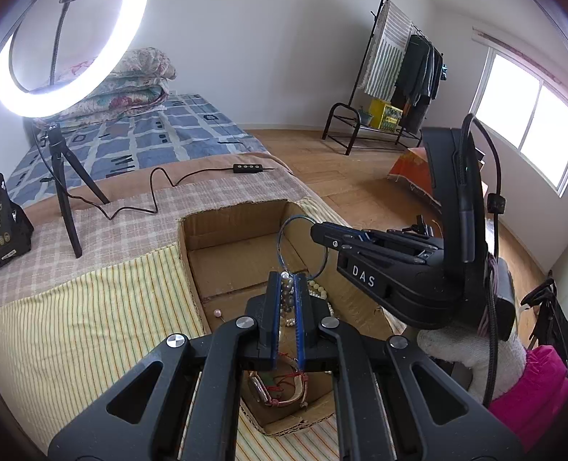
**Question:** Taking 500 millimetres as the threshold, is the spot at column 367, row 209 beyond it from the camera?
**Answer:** Yes.

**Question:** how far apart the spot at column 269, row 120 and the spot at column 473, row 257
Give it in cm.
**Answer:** 188.7

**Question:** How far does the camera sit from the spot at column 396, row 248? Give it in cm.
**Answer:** 16.6

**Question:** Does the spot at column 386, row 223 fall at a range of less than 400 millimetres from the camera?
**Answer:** No.

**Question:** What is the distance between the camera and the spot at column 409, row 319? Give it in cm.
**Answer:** 8.8

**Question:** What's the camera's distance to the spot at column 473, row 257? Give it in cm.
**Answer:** 7.3

